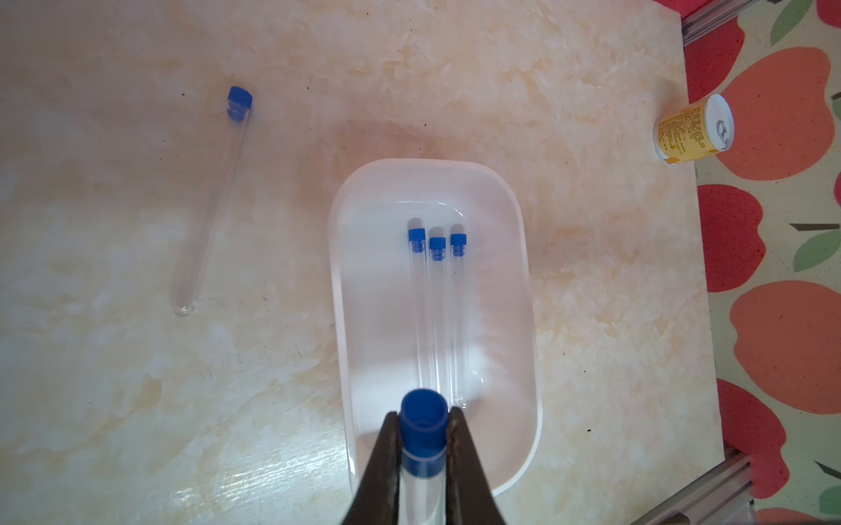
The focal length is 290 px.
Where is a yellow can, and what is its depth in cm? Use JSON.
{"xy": [693, 134], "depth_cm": 41.3}
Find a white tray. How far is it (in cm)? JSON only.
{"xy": [392, 192], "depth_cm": 25.6}
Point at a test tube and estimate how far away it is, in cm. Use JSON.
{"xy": [416, 234], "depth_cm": 27.6}
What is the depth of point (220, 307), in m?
0.219
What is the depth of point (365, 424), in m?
0.253
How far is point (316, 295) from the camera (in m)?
0.246
